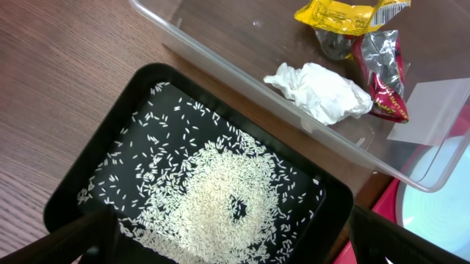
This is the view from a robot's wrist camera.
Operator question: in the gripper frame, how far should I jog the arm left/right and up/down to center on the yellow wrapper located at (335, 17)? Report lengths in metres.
Right 0.106 m and up 0.072 m.
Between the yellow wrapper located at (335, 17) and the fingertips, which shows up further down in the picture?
The fingertips.
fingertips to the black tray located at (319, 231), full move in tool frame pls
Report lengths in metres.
Right 0.102 m, down 0.162 m and forward 0.135 m.
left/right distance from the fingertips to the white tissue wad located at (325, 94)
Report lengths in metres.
Right 0.097 m.
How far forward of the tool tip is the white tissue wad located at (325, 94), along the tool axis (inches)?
6.9 in.
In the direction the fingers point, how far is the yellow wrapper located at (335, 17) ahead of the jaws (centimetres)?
21.0 cm.
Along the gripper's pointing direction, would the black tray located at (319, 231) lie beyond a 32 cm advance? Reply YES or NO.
NO.
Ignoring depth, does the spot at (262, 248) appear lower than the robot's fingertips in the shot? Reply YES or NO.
YES.
